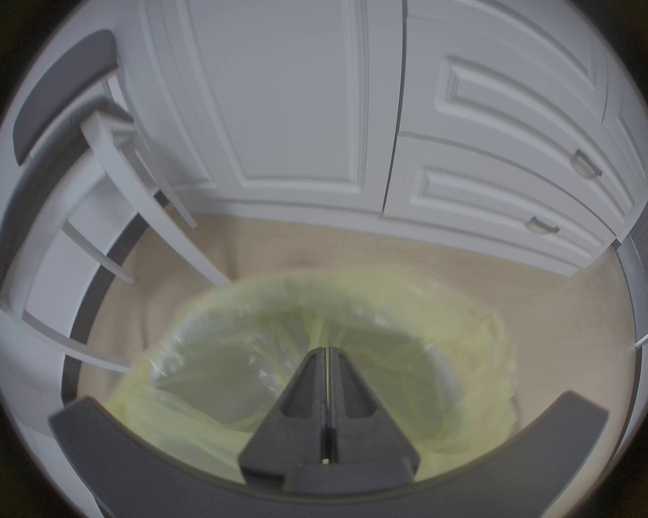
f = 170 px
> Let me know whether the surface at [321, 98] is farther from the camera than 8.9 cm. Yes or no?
yes
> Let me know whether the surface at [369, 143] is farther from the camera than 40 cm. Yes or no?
no
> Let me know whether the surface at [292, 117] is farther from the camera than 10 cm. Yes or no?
yes
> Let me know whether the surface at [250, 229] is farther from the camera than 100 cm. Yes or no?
no
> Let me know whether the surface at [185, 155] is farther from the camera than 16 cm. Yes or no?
yes
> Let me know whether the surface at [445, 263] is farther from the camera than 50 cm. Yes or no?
no
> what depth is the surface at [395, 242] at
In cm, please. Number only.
43.4
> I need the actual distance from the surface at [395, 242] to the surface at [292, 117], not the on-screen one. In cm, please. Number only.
36.5
